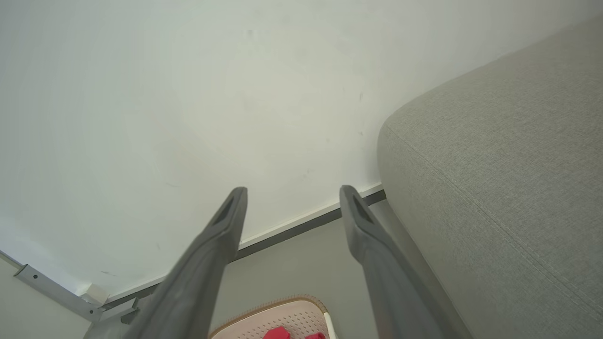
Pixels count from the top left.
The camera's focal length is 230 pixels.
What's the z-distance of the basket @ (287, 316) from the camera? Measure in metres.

Approximately 0.475 m

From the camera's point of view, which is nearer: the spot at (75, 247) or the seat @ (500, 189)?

The seat @ (500, 189)

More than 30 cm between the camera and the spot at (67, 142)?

Yes

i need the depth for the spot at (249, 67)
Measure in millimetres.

Approximately 518 mm

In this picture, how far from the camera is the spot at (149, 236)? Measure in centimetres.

Approximately 70.8 cm

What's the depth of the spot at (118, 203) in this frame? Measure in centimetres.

Approximately 64.6 cm

